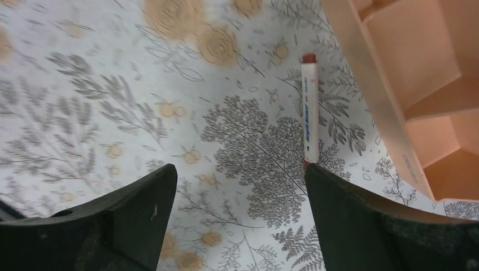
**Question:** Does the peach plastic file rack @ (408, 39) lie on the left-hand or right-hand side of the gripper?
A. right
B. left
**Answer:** A

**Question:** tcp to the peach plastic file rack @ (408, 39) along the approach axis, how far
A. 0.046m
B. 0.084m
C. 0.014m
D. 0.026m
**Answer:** B

